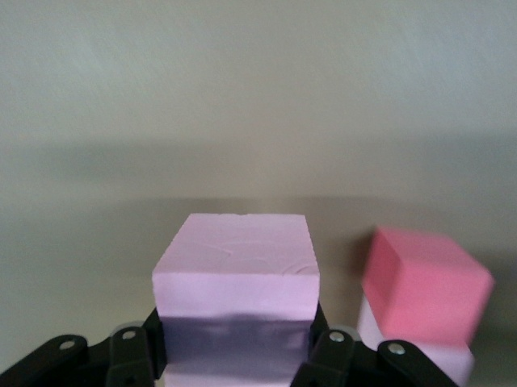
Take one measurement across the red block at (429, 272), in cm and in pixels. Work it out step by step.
True size ≈ 8.3 cm
Edges: (419, 342), (435, 235)
Size in pixels = √((435 - 419)² + (342 - 235)²) = 108 px
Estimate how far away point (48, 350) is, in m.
0.101
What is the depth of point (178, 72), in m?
0.236
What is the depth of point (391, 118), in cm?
23.3
